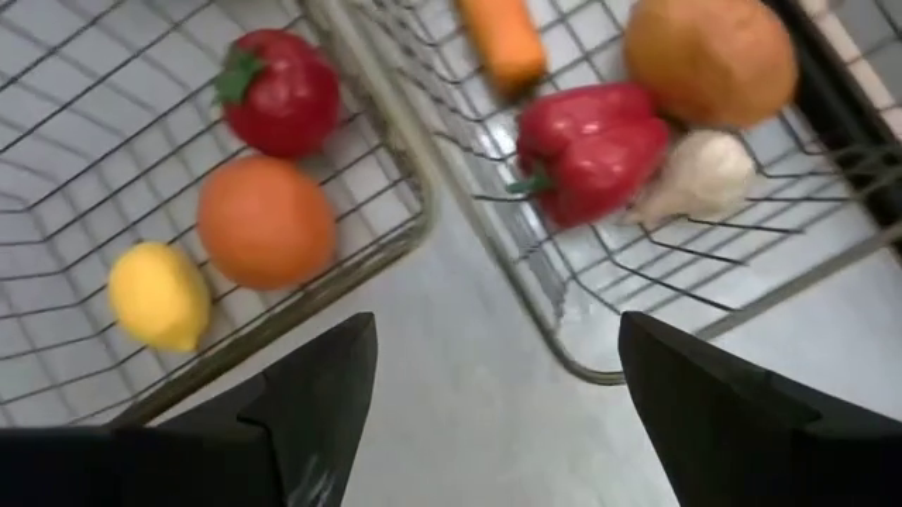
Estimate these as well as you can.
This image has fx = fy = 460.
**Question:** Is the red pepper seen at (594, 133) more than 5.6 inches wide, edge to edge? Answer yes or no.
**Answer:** no

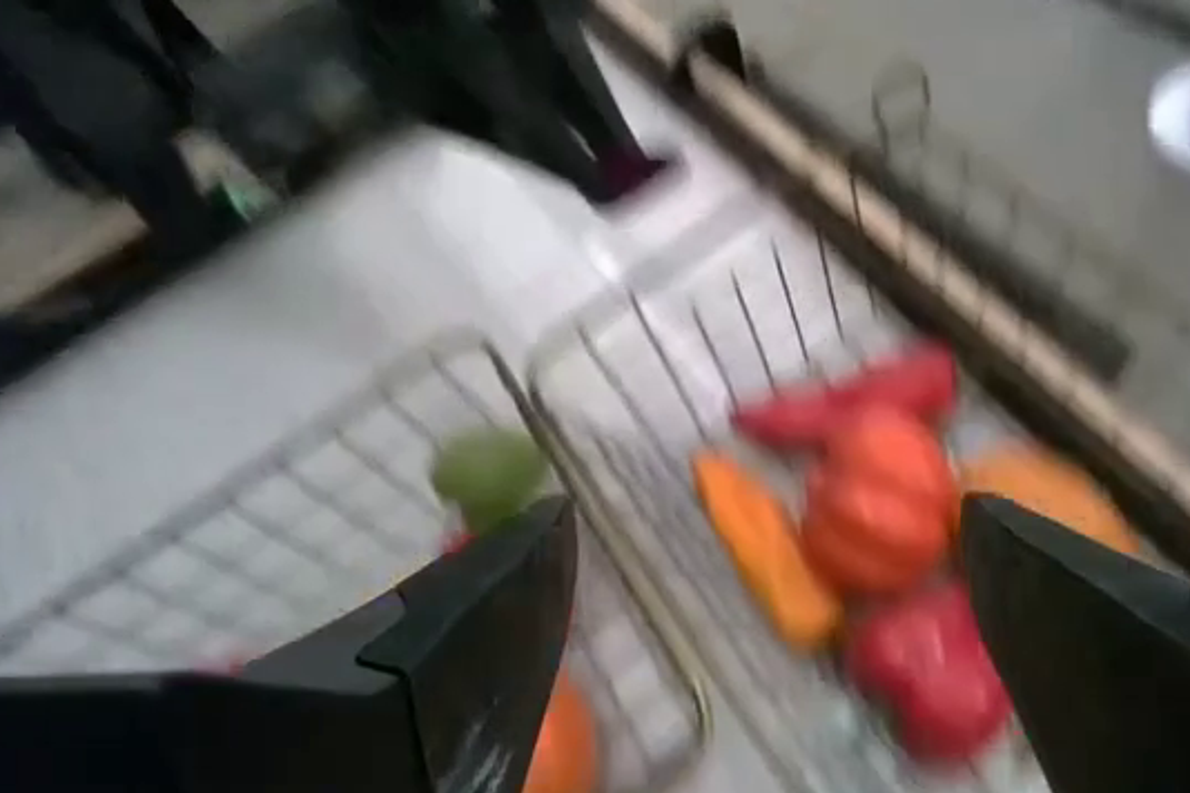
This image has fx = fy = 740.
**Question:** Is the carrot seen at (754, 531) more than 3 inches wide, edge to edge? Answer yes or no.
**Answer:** no

